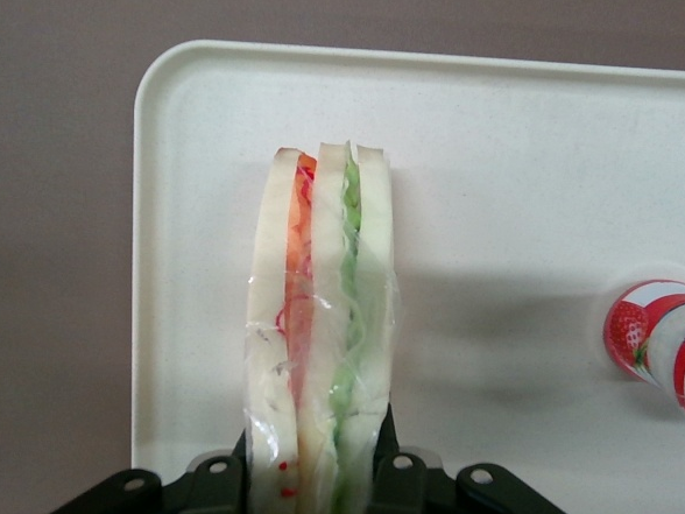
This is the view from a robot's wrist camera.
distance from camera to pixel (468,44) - 21cm.
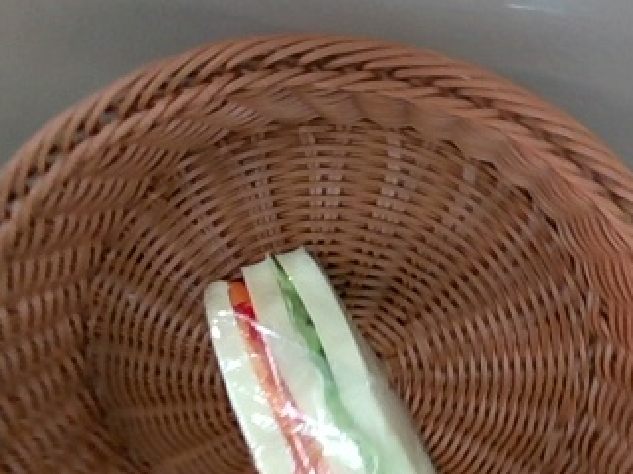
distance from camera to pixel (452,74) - 24cm.
